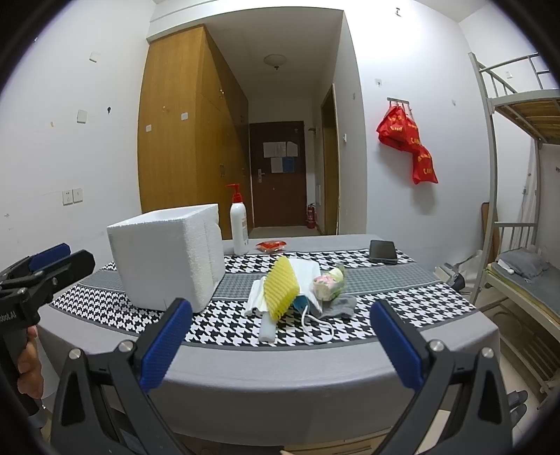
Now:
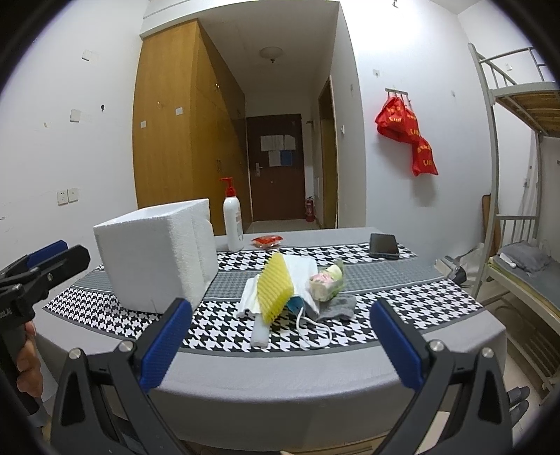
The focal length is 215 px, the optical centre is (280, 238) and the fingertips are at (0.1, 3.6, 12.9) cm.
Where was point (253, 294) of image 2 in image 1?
[260, 294]
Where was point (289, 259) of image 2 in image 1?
[294, 262]
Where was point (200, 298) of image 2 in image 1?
[209, 297]
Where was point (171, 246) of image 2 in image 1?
[185, 248]
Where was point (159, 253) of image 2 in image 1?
[173, 254]
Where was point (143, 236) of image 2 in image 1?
[158, 238]
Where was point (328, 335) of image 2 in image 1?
[330, 331]
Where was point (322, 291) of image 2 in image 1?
[325, 291]
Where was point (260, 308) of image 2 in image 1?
[267, 306]
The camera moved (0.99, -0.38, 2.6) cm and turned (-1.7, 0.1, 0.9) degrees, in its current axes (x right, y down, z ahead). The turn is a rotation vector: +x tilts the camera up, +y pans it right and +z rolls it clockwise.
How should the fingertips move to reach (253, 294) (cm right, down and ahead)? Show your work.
Match in image 1: (260, 294)
Lens distortion: small
With the camera's turn undone = (260, 294) rotated by (1.7, -0.1, -0.9) degrees = (261, 288)
Disparity in x = 261 - 253 = 8 px, too small to triangulate
Estimated depth: about 33.8 cm
Right of the camera: about -4.3 cm
Down from the camera: about 9.1 cm
Offset = (right, down, depth) - fingertips = (-4.3, 9.1, 33.8) - (0.1, 3.6, 12.9) = (-4.4, 5.5, 20.9) cm
Would the fingertips close on that exact spot? no
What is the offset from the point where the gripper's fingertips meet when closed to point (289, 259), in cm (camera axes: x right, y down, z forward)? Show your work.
Match in image 1: (294, 262)
Lens distortion: small
With the camera's turn undone = (294, 262) rotated by (1.7, -0.1, -0.9) degrees = (294, 255)
Disparity in x = 294 - 289 = 5 px, too small to triangulate
Estimated depth: about 36.7 cm
Right of the camera = (x - centre x) * depth / focal length = (289 - 280) * 36.7 / 215 = 1.5 cm
Down from the camera = (y - centre y) * depth / focal length = (259 - 238) * 36.7 / 215 = 3.6 cm
Offset = (right, down, depth) - fingertips = (1.5, 3.6, 36.7) - (0.1, 3.6, 12.9) = (1.4, 0.0, 23.8) cm
Would the fingertips close on that exact spot? no
